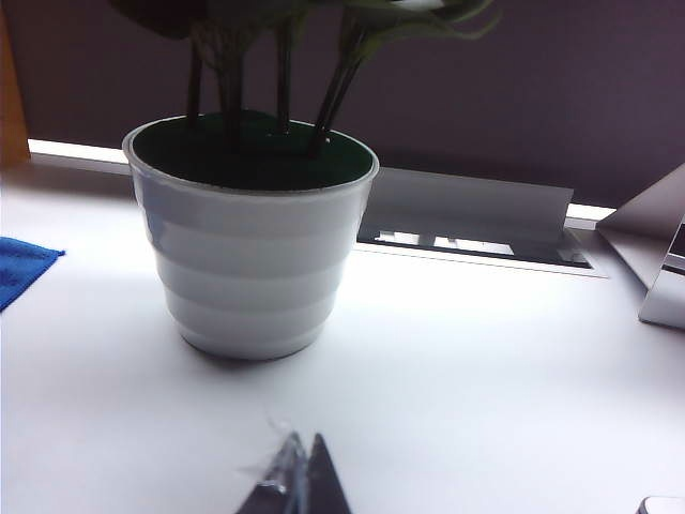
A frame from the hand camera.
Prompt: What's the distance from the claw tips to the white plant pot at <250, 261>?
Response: around 0.201 m

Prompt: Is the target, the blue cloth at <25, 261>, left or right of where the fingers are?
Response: left

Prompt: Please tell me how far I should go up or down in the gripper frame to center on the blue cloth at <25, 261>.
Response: 0.124 m down

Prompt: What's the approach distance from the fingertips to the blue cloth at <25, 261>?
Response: around 0.294 m

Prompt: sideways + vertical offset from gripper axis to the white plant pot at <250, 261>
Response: 0.052 m to the left, then 0.061 m down

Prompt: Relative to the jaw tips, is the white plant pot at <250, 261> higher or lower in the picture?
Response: higher

